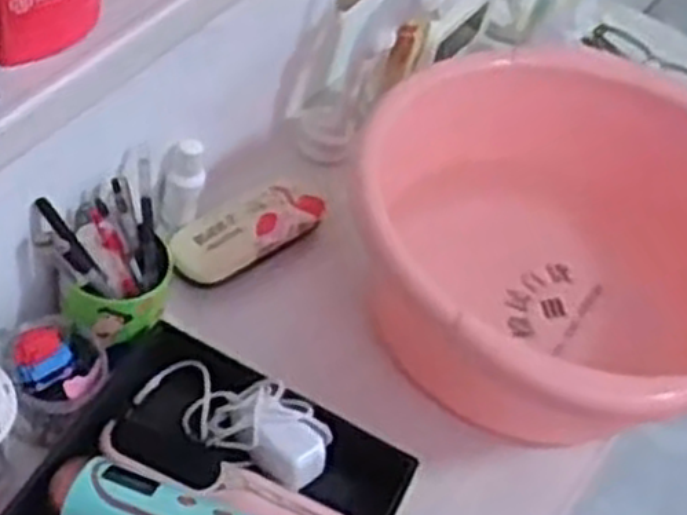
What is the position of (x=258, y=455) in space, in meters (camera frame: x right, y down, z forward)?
(-0.059, 0.139, 0.753)

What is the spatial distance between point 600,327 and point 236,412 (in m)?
0.333

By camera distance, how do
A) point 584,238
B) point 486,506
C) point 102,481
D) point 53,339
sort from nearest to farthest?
point 102,481 → point 53,339 → point 486,506 → point 584,238

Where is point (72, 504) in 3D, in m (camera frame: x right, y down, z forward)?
(-0.171, 0.159, 0.663)

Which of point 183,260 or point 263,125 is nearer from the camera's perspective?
point 183,260

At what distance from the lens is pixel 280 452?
0.736m

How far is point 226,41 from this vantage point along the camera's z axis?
0.876m

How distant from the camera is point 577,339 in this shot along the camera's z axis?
942 millimetres

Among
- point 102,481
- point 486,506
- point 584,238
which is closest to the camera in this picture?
point 102,481

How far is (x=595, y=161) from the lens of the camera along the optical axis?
3.046ft

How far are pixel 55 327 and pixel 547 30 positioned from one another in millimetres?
690

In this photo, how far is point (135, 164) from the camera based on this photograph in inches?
32.14

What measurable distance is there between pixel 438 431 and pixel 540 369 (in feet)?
0.639

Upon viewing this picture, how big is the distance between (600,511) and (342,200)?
35.79 inches

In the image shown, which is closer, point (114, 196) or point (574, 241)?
point (114, 196)

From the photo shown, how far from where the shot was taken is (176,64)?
32.97 inches

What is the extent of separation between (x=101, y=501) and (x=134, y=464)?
0.176ft

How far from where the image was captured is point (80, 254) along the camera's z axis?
766 millimetres

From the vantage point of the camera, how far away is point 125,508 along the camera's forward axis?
0.666m

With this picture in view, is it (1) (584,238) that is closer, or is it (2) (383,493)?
(2) (383,493)

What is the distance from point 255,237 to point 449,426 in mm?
223

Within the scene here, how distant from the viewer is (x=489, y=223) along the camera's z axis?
3.084ft

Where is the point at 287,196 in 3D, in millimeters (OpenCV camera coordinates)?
(-50, -53, 942)
